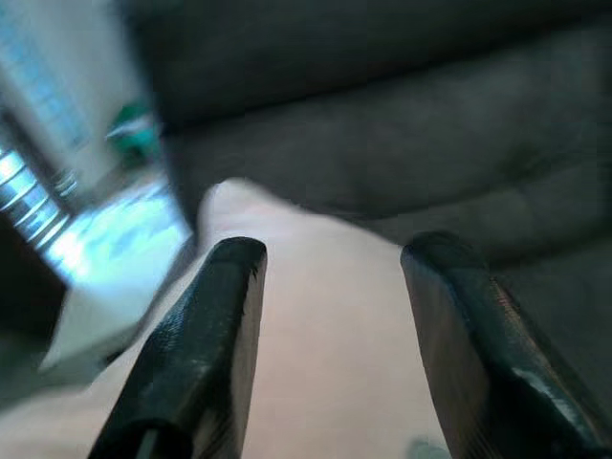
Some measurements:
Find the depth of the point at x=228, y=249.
In camera coordinates, the point at x=228, y=249 has a depth of 8.4cm.
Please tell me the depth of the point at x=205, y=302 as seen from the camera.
From where the picture was taken, the point at x=205, y=302 is about 6.4cm away.
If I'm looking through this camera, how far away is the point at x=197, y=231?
Seen from the camera, the point at x=197, y=231 lies at a depth of 64.8cm.
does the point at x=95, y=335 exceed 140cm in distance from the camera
No
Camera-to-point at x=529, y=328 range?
From where the picture was taken, the point at x=529, y=328 is about 6.1cm away.
